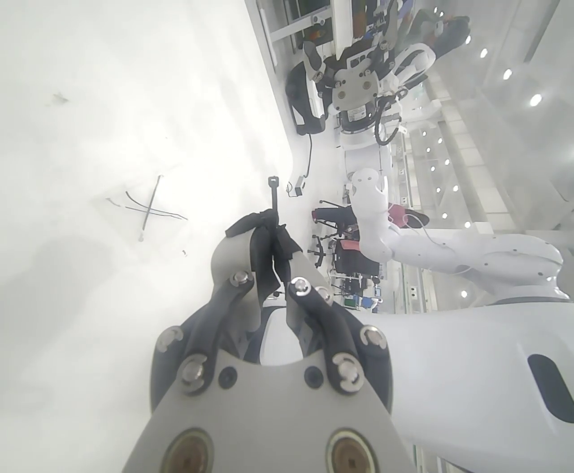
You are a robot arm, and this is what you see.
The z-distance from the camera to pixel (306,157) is 297.5 centimeters.
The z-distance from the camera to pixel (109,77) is 22.3 centimeters.
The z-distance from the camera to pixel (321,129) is 245.9 centimeters.
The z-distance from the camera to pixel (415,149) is 534.1 centimeters.
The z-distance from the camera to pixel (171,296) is 29.7 centimeters.
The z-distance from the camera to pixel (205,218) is 35.5 centimeters.
